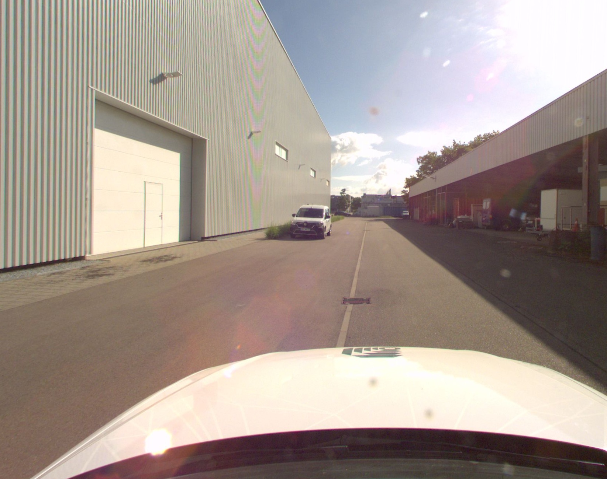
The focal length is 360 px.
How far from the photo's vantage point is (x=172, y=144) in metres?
15.0

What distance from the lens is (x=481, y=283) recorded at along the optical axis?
6756 millimetres

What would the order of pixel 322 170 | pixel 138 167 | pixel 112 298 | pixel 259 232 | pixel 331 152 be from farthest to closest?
pixel 331 152 → pixel 322 170 → pixel 259 232 → pixel 138 167 → pixel 112 298

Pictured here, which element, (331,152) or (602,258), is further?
(331,152)

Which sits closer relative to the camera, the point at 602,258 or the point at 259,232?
the point at 602,258

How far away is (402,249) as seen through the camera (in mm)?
13792

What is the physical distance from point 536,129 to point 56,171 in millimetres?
16263

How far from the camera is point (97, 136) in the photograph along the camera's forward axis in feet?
36.6

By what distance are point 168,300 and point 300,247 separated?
8800 mm

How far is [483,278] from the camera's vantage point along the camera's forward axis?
7277mm

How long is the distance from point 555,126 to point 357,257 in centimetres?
907

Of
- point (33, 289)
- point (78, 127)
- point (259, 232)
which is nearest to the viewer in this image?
point (33, 289)

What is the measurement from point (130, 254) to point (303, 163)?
91.5ft

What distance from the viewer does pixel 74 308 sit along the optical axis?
591 centimetres

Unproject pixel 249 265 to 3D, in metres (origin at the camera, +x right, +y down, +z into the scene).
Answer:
(-1.36, 0.66, 10.17)

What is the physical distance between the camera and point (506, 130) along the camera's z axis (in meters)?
16.7

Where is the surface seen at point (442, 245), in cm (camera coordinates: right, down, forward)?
(594, 27, 1450)

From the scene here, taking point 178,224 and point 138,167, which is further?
point 178,224

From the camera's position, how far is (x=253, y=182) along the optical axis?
74.3 ft

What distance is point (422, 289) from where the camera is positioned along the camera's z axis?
22.1ft

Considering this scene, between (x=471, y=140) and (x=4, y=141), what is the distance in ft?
253

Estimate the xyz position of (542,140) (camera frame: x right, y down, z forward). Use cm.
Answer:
(979, -396, 1293)

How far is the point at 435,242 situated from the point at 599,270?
8.67 m
